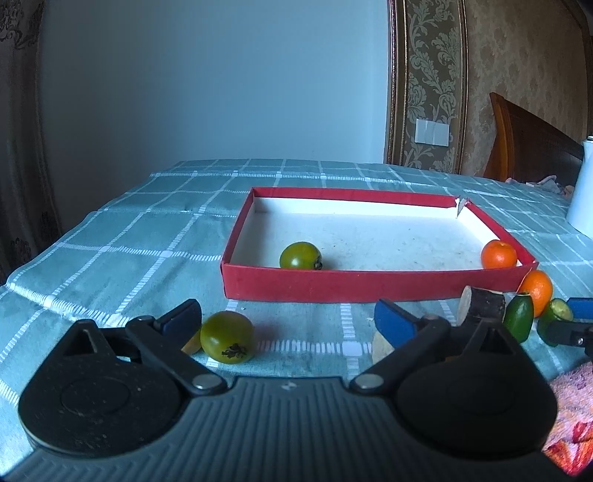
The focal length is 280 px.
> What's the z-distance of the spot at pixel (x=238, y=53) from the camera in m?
Roughly 0.727 m
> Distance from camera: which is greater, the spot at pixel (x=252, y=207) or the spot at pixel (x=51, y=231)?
The spot at pixel (x=51, y=231)
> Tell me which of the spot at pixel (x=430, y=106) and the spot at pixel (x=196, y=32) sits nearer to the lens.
The spot at pixel (x=196, y=32)
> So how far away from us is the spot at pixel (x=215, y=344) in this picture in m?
Roughly 0.145 m
